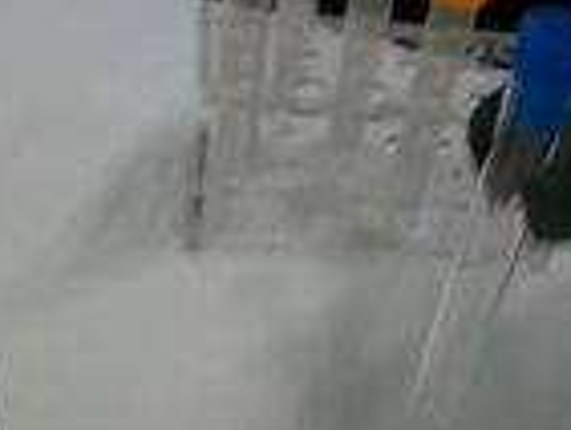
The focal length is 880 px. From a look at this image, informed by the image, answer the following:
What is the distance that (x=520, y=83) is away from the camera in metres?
0.17

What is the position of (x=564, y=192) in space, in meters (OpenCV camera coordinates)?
(0.056, -0.004, 0.174)

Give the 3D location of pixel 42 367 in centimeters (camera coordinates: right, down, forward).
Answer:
(-8.2, 5.2, 29.9)

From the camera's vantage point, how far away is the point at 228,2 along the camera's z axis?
1.013 ft

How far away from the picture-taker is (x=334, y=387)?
1.010 feet

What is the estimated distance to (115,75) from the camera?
18.51 inches

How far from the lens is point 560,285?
0.37 metres

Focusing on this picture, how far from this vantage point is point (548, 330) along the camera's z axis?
1.137 feet

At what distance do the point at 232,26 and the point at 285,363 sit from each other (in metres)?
0.12

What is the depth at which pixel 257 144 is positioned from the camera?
1.139 feet

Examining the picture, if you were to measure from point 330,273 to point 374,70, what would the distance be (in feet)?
0.27

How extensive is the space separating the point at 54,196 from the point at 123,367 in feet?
0.34

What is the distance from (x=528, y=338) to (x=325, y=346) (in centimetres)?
8.3

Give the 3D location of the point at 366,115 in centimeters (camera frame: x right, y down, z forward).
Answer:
(3.4, -4.0, 36.3)

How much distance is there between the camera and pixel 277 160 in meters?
0.35

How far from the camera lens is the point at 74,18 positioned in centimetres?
51.8

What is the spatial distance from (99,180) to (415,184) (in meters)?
0.14

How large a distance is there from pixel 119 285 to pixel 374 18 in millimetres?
141
